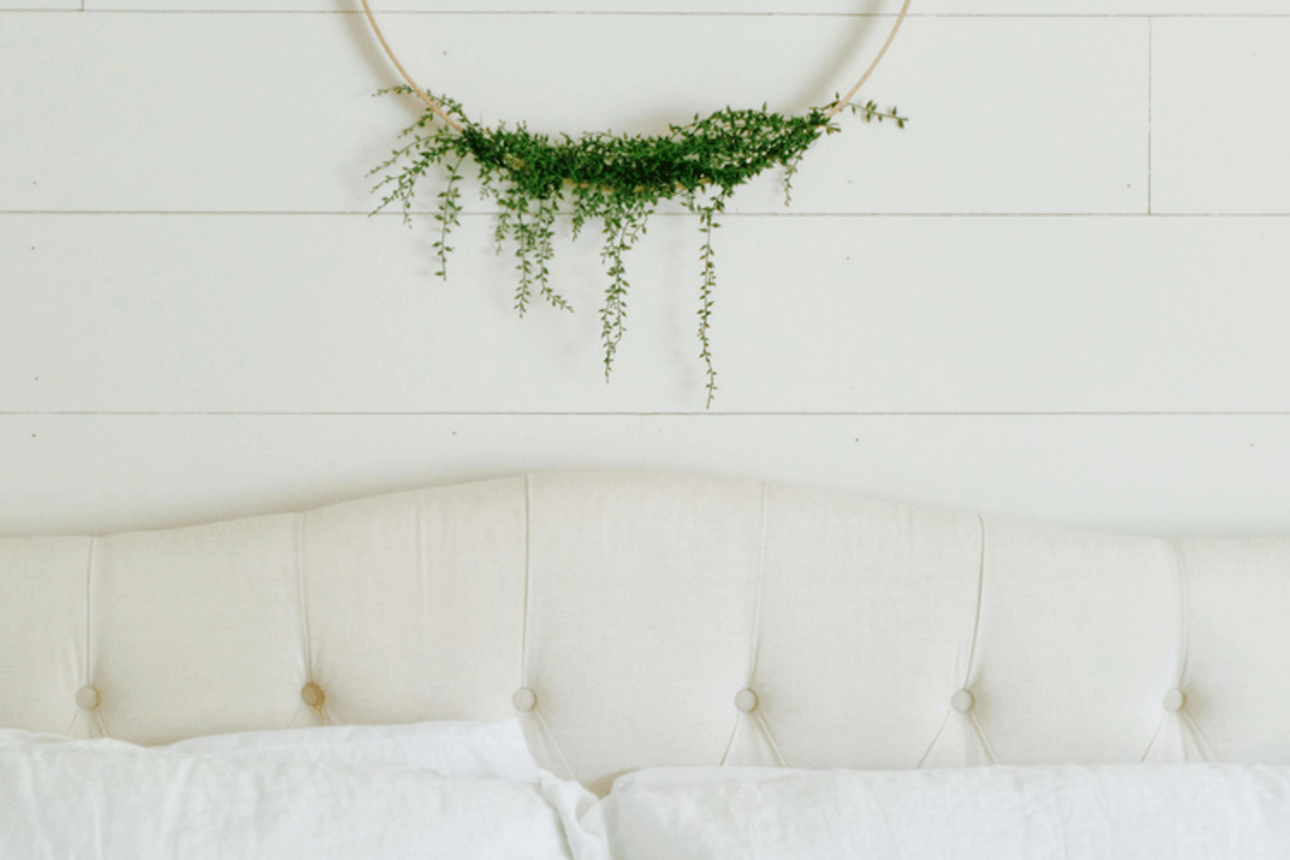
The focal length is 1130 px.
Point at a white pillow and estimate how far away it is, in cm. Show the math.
Location: (384, 747)
Opposite edges: (164, 747), (532, 754)
Size in pixels = sqrt((532 - 164)^2 + (754 - 747)^2) = 368 px
True size: about 32.3 cm
Depth = focal length * true size / size in pixels = 1130 * 32.3 / 368 = 99.2 cm
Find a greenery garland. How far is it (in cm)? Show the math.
Location: (602, 186)
Opposite edges: (380, 202), (902, 124)
Size in pixels = sqrt((902 - 380)^2 + (202 - 124)^2) = 528 px
True size: about 50.0 cm
Depth = focal length * true size / size in pixels = 1130 * 50.0 / 528 = 107.0 cm
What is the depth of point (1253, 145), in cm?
112.3
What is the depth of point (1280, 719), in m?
1.045
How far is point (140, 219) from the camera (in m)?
1.109
